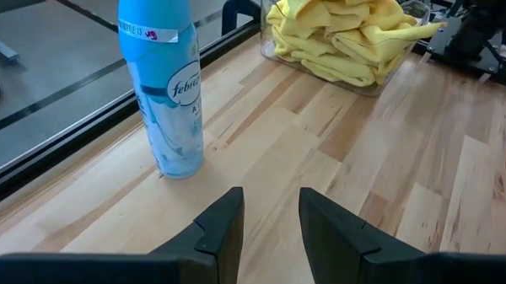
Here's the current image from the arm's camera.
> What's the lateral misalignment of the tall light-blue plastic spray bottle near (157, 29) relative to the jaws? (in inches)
My estimate is 2.9 in left.
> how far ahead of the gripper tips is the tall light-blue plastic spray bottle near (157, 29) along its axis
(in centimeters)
10.7 cm.
